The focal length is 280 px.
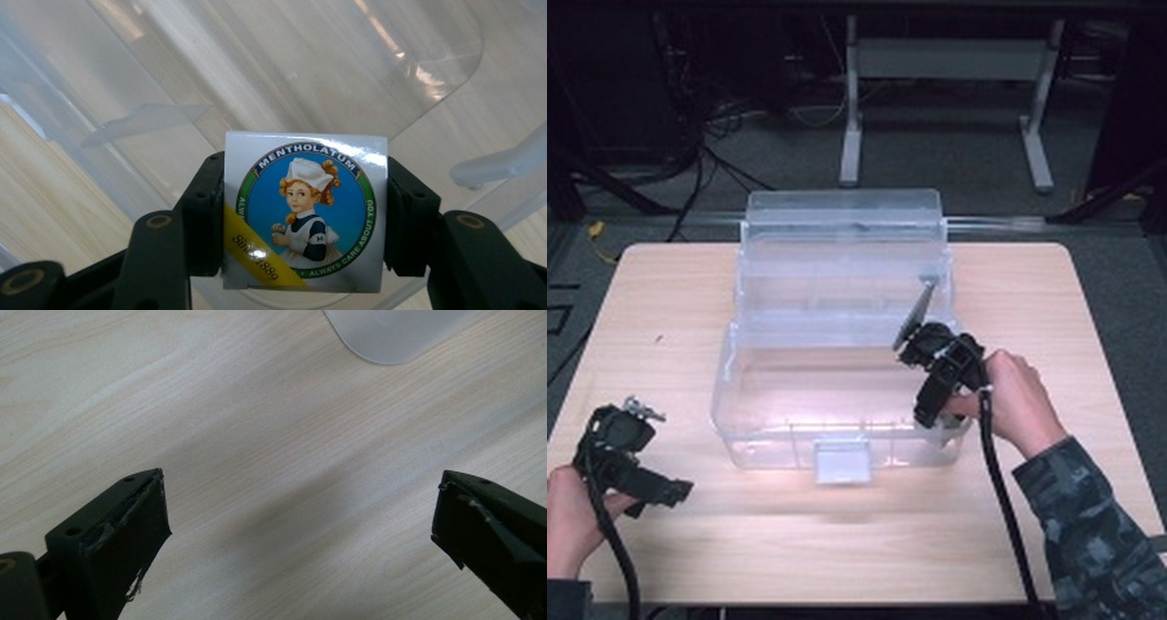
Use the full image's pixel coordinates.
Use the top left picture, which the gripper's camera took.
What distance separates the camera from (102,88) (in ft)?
0.59

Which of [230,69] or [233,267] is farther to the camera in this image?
[230,69]

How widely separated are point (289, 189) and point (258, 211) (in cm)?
1.1

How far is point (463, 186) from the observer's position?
188 mm

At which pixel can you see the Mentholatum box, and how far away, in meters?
[304,212], 0.081 meters

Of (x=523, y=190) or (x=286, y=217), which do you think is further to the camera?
(x=523, y=190)

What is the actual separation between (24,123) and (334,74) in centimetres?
20.4

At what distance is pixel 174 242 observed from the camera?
0.200 ft

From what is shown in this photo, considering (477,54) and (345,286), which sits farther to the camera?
(477,54)

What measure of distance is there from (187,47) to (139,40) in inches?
1.18

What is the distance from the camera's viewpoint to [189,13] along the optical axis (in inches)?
6.72

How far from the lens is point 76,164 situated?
189 mm

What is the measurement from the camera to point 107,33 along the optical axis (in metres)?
0.17

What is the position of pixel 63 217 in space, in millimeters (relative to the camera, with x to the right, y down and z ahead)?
(-147, 44, 195)

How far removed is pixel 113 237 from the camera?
0.647 ft

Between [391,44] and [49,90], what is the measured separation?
0.22m

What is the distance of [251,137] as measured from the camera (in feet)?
0.27

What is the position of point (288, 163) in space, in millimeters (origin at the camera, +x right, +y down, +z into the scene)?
(4, 3, 82)
